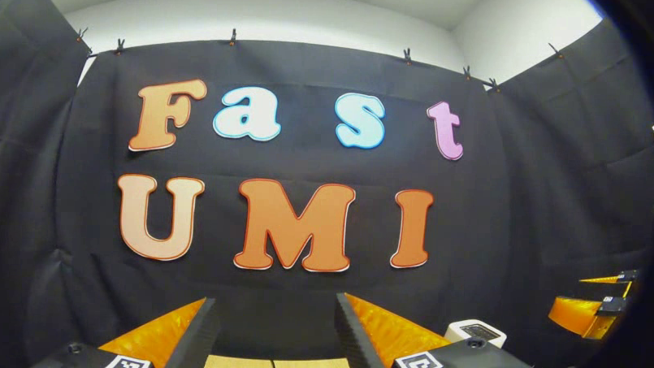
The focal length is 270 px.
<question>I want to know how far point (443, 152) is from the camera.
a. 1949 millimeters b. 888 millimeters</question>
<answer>b.</answer>
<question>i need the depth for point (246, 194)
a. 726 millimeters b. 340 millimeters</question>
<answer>a.</answer>
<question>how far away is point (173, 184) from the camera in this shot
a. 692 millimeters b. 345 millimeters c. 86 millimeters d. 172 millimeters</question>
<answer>a.</answer>
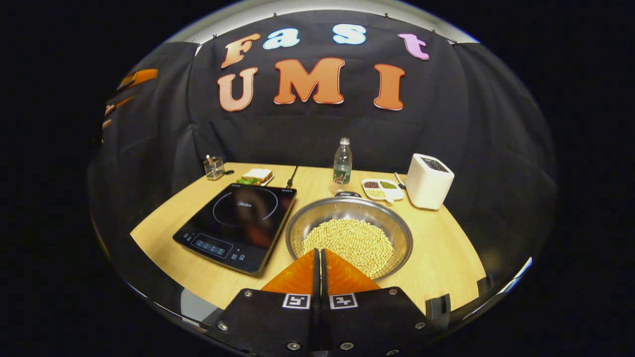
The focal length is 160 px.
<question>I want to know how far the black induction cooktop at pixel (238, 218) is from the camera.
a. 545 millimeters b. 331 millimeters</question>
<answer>b.</answer>
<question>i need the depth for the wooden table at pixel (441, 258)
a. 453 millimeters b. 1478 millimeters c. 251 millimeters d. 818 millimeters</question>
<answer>c.</answer>
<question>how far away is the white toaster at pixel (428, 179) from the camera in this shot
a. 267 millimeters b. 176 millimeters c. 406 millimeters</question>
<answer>c.</answer>
